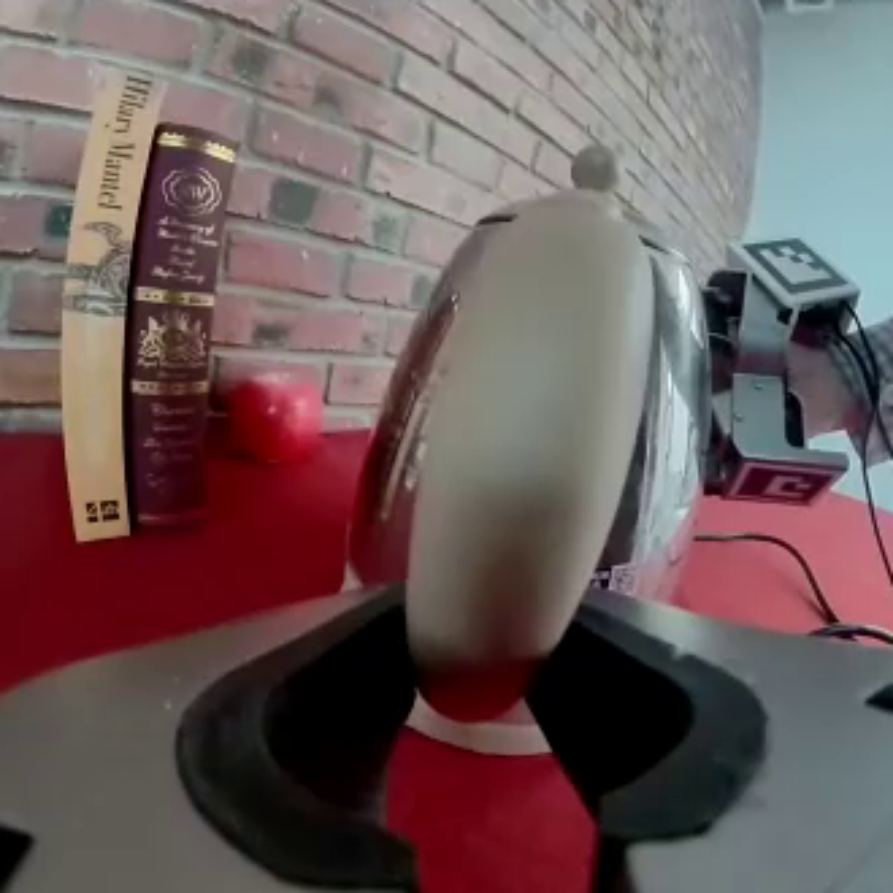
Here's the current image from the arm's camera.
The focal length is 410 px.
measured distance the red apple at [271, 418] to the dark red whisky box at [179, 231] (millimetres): 169
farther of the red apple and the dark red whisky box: red apple
